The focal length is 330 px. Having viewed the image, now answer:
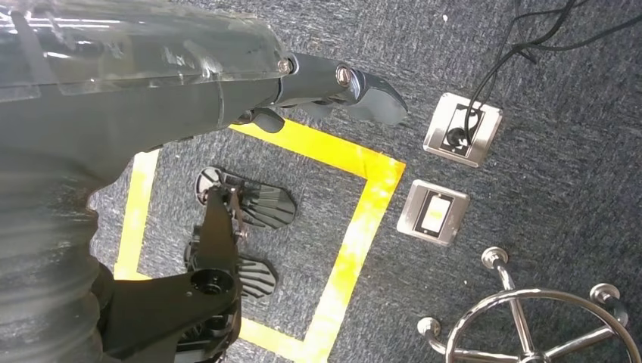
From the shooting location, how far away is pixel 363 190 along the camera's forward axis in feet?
2.259

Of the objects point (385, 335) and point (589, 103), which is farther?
point (385, 335)

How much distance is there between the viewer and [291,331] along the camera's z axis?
0.793 meters

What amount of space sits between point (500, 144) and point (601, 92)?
0.185 m

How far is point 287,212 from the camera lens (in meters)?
0.718

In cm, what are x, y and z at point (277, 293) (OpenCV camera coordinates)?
(-10.5, 27.5, 77.9)

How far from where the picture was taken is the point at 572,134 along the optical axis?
0.593 meters

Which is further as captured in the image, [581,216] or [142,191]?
[142,191]

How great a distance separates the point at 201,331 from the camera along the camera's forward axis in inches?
13.15

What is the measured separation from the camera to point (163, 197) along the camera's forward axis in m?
0.794

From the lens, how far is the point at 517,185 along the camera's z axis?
2.057 feet

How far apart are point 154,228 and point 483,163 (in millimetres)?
776

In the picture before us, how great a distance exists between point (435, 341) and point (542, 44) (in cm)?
61.4

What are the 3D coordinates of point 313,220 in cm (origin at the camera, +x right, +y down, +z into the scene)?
(-1.7, 9.2, 72.2)

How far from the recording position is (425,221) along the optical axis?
0.674m

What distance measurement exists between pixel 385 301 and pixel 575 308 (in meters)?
0.377

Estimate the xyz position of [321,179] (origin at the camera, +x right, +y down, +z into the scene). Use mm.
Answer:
(0, 2, 700)

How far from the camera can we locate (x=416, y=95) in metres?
0.629

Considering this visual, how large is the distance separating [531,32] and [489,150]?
0.219 meters

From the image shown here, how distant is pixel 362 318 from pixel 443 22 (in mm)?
642

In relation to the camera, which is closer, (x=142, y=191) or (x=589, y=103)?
(x=589, y=103)
